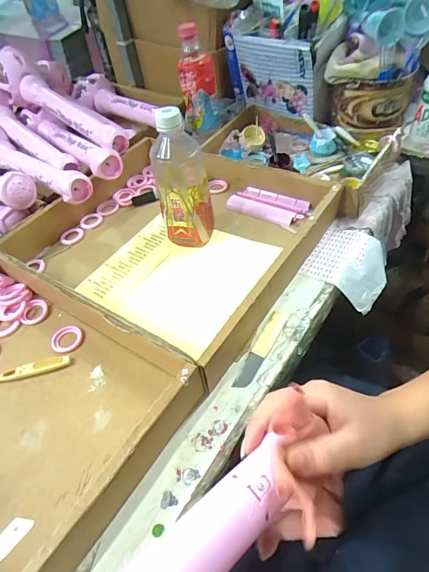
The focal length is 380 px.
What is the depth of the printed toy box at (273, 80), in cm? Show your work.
Edge pixels: (281, 39), (282, 115)
True span: about 13.5 cm
Span in pixels = sqrt((282 - 281)^2 + (115 - 39)^2) = 76 px
Depth = focal length * true span / span in pixels = 380 * 13.5 / 76 = 67.5 cm
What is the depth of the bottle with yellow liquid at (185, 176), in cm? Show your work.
Edge pixels: (165, 106), (195, 247)
True span: about 19.1 cm
Span in pixels = sqrt((195 - 165)^2 + (247 - 106)^2) = 144 px
Depth = focal length * true span / span in pixels = 380 * 19.1 / 144 = 50.4 cm
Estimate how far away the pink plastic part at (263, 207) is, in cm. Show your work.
Edge pixels: (230, 196), (305, 216)
True span: about 12.2 cm
Span in pixels = sqrt((305 - 230)^2 + (216 - 196)^2) = 78 px
Depth = focal length * true span / span in pixels = 380 * 12.2 / 78 = 59.4 cm
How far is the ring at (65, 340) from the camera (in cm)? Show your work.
Edge pixels: (50, 339), (83, 339)
True span: about 4.1 cm
Span in pixels = 83 - 50 = 33 px
Depth = focal length * true span / span in pixels = 380 * 4.1 / 33 = 47.2 cm
